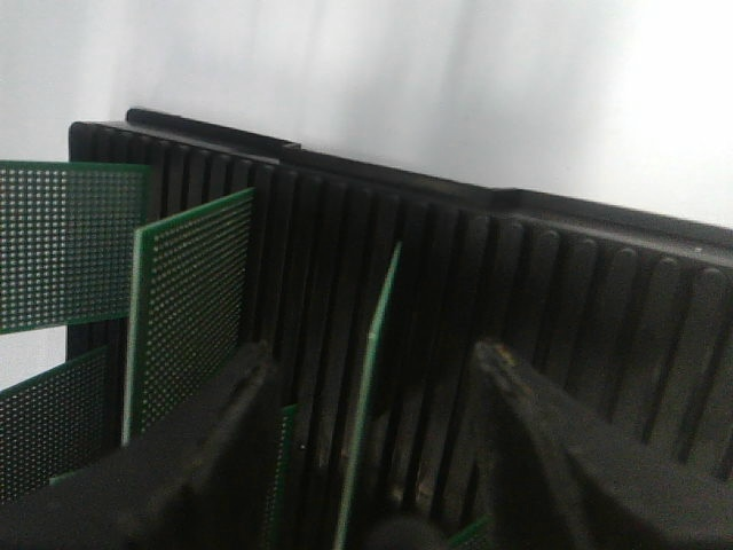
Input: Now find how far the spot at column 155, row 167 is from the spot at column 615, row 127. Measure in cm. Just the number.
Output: 16.0
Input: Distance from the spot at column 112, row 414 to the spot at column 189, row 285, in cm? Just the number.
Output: 11.2
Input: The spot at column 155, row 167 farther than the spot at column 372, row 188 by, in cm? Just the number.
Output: 3.6
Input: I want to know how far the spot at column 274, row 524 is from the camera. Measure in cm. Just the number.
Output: 20.6
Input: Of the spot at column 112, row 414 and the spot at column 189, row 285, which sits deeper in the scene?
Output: spot at column 112, row 414
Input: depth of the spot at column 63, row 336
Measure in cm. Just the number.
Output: 28.7
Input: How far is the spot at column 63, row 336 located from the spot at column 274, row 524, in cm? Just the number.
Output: 15.6
